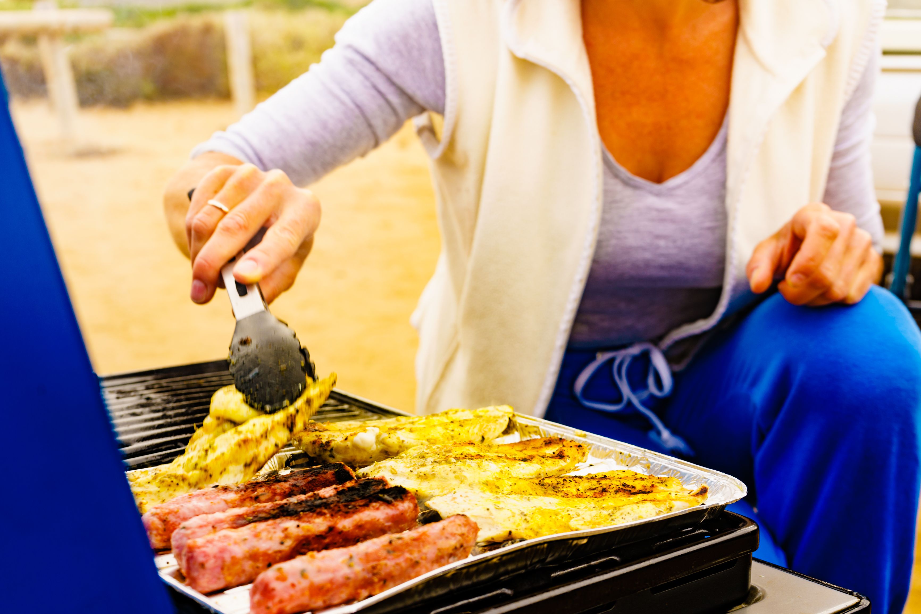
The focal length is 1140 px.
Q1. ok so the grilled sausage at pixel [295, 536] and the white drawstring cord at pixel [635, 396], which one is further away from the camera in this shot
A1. Of the two, the grilled sausage at pixel [295, 536] and the white drawstring cord at pixel [635, 396], the farther is the white drawstring cord.

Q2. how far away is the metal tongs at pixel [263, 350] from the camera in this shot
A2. In camera coordinates, the metal tongs at pixel [263, 350] have a depth of 73.1 centimetres.

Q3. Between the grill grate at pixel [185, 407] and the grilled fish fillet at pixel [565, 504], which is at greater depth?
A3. Between the grill grate at pixel [185, 407] and the grilled fish fillet at pixel [565, 504], the one lying at greater depth is the grill grate.

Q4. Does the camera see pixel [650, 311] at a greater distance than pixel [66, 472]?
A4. Yes

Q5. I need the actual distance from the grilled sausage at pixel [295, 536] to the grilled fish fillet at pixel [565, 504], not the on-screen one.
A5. The distance from the grilled sausage at pixel [295, 536] to the grilled fish fillet at pixel [565, 504] is 16.6 centimetres.

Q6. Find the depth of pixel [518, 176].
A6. The photo places pixel [518, 176] at a depth of 97.8 centimetres.

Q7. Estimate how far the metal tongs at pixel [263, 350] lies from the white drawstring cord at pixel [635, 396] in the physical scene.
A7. The direct distance between the white drawstring cord at pixel [635, 396] and the metal tongs at pixel [263, 350] works out to 40.3 centimetres.

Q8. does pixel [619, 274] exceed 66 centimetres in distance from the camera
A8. Yes

